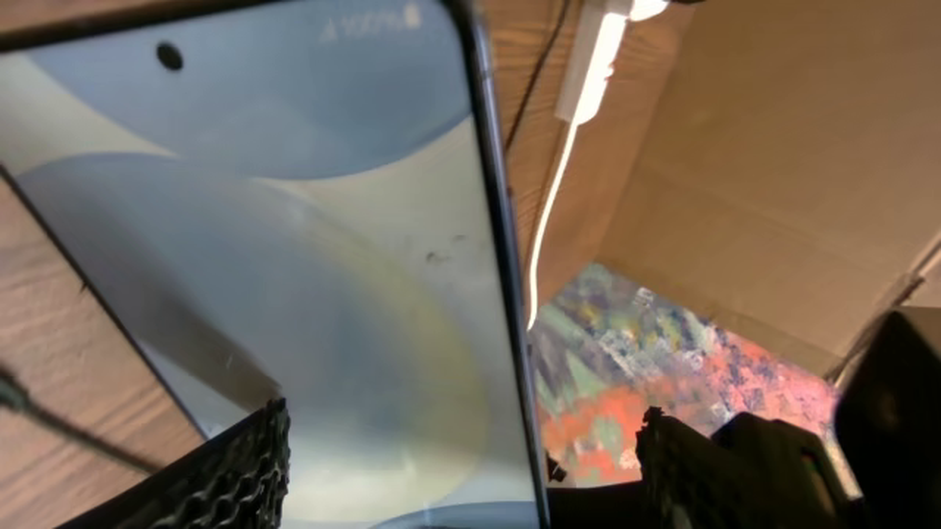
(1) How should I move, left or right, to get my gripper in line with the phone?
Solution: left
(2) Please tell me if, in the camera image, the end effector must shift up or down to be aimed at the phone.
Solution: up
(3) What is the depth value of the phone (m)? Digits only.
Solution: 0.071
